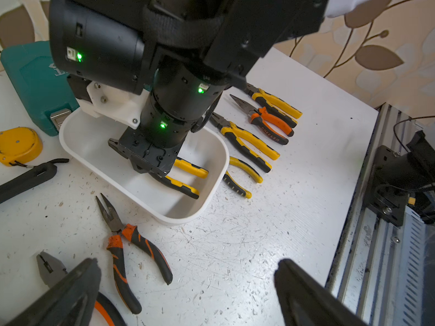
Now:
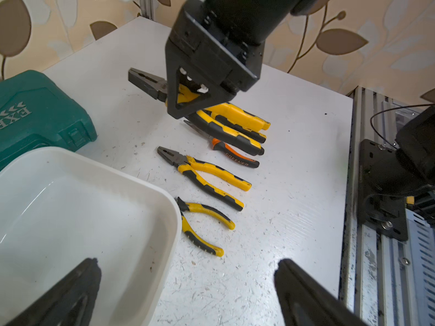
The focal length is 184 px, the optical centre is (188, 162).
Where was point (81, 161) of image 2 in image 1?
hidden
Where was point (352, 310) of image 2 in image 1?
[345, 261]
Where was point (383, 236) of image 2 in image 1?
[382, 220]
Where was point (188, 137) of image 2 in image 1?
[231, 109]
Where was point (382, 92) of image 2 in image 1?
[407, 112]
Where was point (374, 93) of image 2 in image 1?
[399, 111]
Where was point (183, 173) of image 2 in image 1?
[225, 134]
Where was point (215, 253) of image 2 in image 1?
[244, 195]
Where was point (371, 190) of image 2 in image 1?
[379, 183]
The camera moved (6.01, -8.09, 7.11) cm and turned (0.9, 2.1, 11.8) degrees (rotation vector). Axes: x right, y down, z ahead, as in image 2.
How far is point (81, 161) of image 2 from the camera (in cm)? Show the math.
Match in image 1: hidden, so can't triangulate
Depth: about 25.8 cm
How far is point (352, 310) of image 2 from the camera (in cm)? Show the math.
Match in image 1: (345, 261)
Lens distortion: small, but non-square pixels can throw off triangulation
Depth: about 24.5 cm
